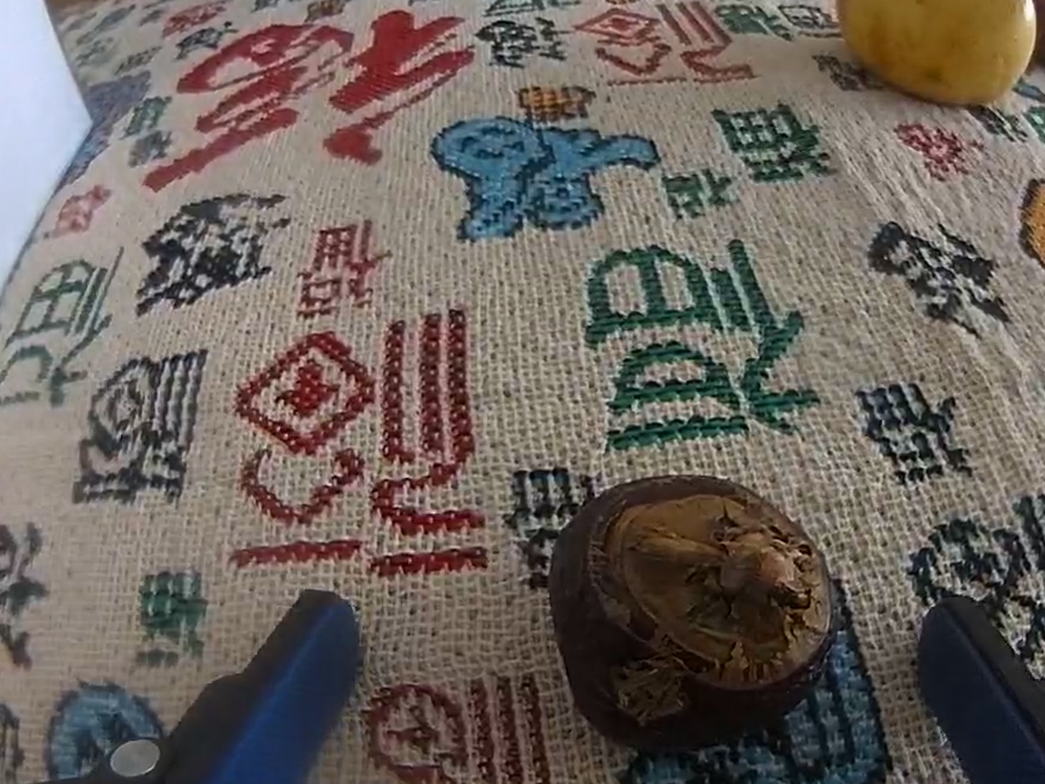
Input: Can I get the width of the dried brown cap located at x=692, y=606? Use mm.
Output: 38 mm
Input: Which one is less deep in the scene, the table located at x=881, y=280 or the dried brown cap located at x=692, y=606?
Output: the dried brown cap
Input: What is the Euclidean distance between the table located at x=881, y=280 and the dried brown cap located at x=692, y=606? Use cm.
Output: 10.2 cm
